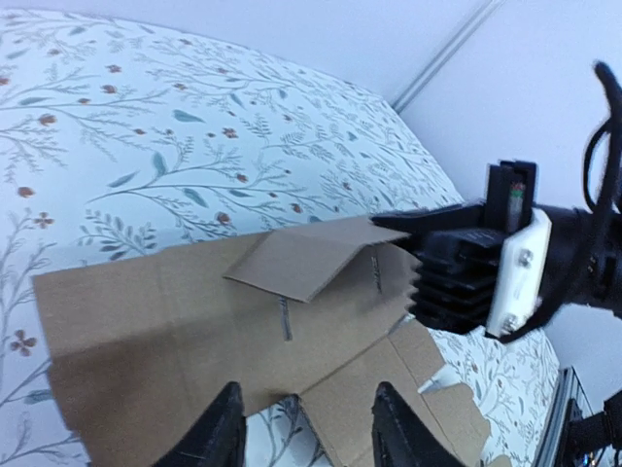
i need the depth for pixel (111, 89)

Close to 0.250 meters.

So is pixel (581, 282) further from the camera than 0.07 meters, would you say?

Yes.

Please tell me the depth of pixel (228, 149) as seen from the camera.

Its depth is about 0.295 meters.

